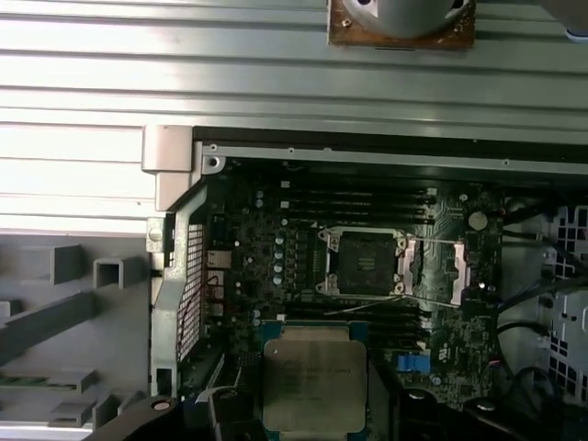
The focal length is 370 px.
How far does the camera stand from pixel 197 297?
335 mm

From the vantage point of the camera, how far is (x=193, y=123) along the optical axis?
0.40 m

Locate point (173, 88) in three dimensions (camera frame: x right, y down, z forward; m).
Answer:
(-0.132, -0.150, 0.403)

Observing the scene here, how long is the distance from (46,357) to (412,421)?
44.1 centimetres

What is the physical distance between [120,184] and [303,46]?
10.00 inches

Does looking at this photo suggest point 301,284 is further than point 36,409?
No

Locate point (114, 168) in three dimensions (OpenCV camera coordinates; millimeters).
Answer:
(-198, -62, 404)

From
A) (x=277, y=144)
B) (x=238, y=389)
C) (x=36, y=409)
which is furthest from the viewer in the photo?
(x=36, y=409)

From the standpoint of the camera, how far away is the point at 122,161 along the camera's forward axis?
40.4 cm

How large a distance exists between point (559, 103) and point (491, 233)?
171mm

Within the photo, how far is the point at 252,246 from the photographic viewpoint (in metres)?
0.38

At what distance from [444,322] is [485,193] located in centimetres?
14.2

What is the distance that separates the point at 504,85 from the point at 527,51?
0.04 m

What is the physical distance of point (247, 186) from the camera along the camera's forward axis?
0.38m

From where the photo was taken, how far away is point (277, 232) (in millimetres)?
381

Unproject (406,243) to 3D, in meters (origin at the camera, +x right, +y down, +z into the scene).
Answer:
(0.117, 0.020, 0.374)

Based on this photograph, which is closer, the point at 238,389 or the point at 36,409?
the point at 238,389

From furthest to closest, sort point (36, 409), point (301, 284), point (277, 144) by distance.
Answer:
point (36, 409) > point (301, 284) > point (277, 144)

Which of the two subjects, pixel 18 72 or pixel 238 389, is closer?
pixel 238 389

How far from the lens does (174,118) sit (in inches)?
15.87

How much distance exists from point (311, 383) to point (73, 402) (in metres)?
0.38

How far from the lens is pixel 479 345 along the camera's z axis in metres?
0.38

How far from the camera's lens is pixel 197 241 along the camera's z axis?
30.0cm
